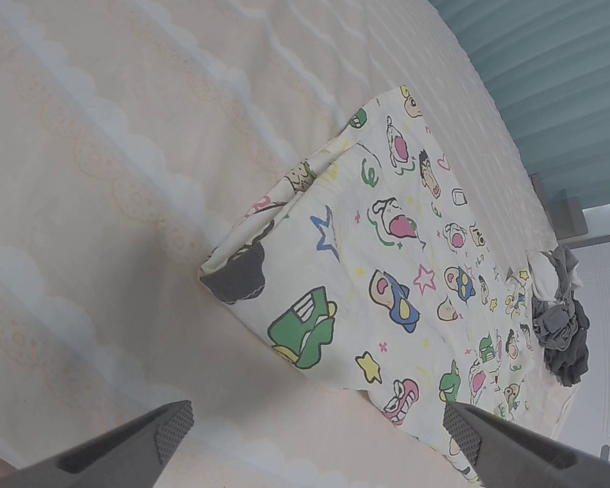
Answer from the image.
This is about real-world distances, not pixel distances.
distance from the spot at column 319, row 233 to the spot at column 254, row 196?
Answer:
approximately 54 millimetres
distance from the spot at column 329, row 244 to the spot at column 396, row 437?
Answer:
approximately 170 millimetres
distance from the spot at column 214, row 198 to the spot at column 271, row 422?
Answer:
approximately 120 millimetres
For this image, determine the depth of the spot at column 319, row 233.
Answer:
approximately 115 millimetres
Estimate depth: the spot at column 214, row 198.
Answer:
approximately 134 millimetres
How far is the spot at column 396, row 437 from me, looking through this camera?
Answer:
approximately 170 millimetres
